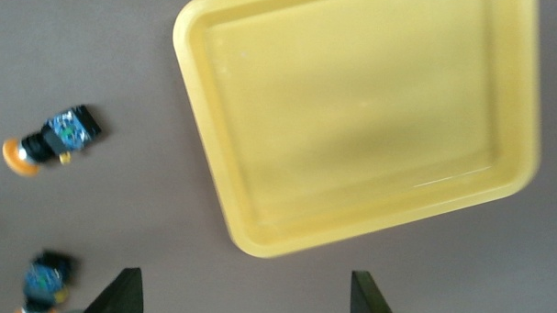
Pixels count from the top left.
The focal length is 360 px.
Operator: Sideways distance, fingertips to the yellow tray at column 362, row 88?
Robot: Right: 10.3 cm
Operator: Ignoring left-right and up-down, how far ahead of the fingers along the gripper's pointing direction is the yellow tray at column 362, row 88?
Robot: 21.3 cm
